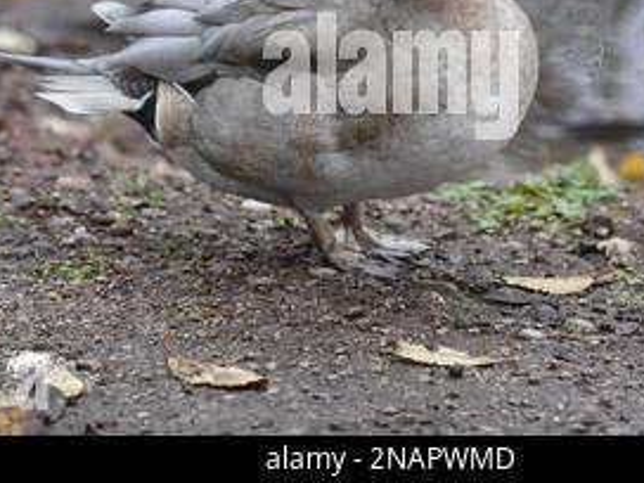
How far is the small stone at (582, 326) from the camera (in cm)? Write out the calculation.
Edge pixels: (566, 322), (597, 328)
Real span ≈ 8.5 cm
Span in pixels = √((597 - 566)² + (328 - 322)²) = 32 px
Focal length ≈ 1930 px
Depth = focal length × real span / span in pixels = 1930 × 8.5 / 32 = 512.7 cm
